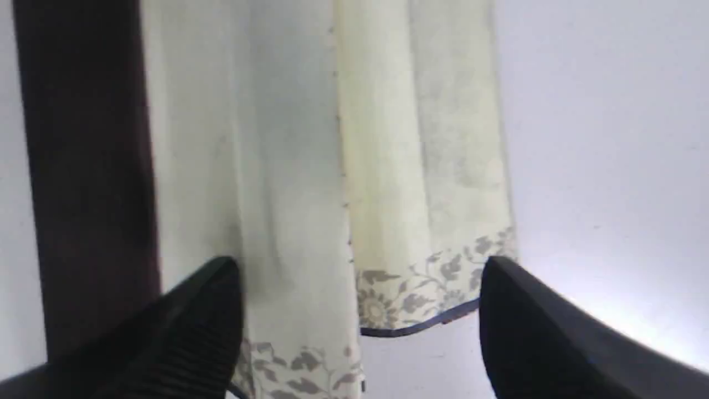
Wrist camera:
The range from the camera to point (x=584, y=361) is 71 millimetres.
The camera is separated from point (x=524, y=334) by 93 millimetres.
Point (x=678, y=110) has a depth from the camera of 163 millimetres.
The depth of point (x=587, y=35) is 139 millimetres.
